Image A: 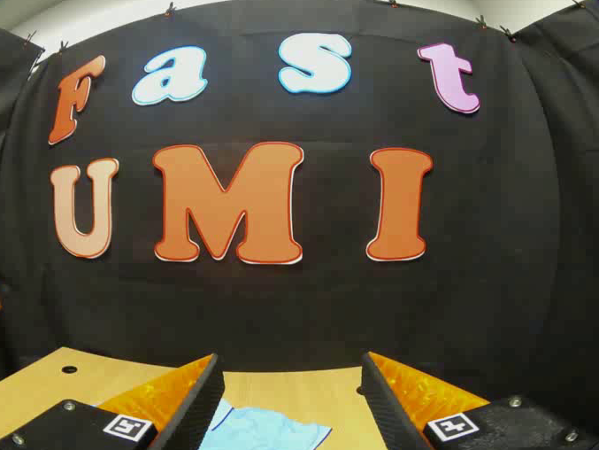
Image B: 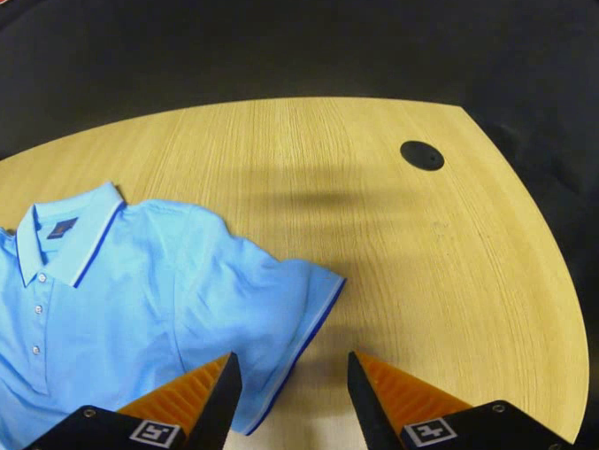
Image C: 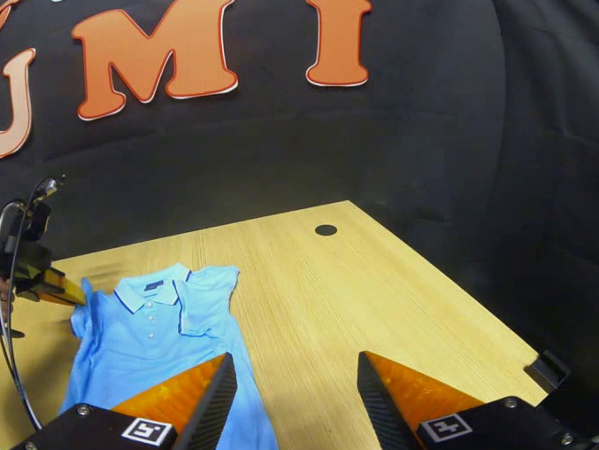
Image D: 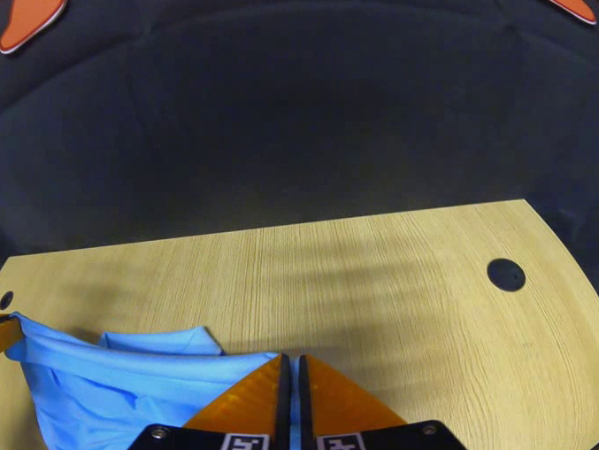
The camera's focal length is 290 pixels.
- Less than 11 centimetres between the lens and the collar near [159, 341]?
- nope
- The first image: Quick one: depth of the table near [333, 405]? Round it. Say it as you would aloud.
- fifty-one centimetres
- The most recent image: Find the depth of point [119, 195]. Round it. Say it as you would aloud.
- twenty-nine centimetres
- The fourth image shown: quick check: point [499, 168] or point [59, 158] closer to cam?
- point [59, 158]
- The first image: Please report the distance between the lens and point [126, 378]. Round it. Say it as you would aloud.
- fifty-three centimetres
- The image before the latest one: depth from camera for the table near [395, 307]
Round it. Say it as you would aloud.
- forty-one centimetres
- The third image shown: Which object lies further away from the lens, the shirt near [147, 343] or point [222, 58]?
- point [222, 58]
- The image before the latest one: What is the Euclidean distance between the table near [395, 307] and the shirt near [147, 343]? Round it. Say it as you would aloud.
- thirty-nine centimetres
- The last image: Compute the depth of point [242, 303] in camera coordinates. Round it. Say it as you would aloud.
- twenty-eight centimetres
